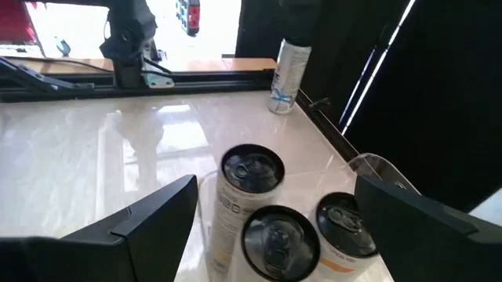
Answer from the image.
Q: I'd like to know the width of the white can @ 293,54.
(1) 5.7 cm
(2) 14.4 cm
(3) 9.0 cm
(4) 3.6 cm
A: 1
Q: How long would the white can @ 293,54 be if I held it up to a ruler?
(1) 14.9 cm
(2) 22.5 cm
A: 1
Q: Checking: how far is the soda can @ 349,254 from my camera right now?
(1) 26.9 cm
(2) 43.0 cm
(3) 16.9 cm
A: 3
